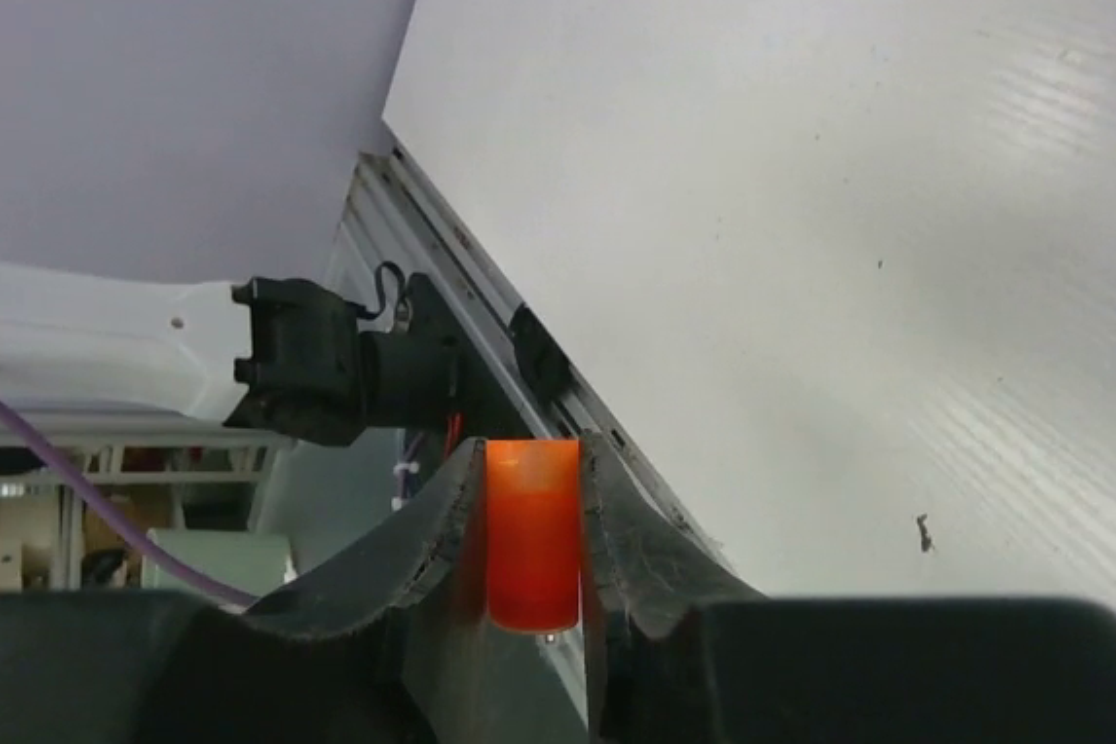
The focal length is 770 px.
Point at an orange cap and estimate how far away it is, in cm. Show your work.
Pixel: (532, 474)
Edges: (532, 441), (532, 632)
Apparent size = 632 - 441 = 191 px
Physical size ≈ 3.0 cm
Depth = focal length * physical size / apparent size = 770 * 3.0 / 191 = 12.1 cm
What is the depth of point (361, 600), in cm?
7.2
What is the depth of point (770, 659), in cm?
3.2
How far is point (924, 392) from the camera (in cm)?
25.1
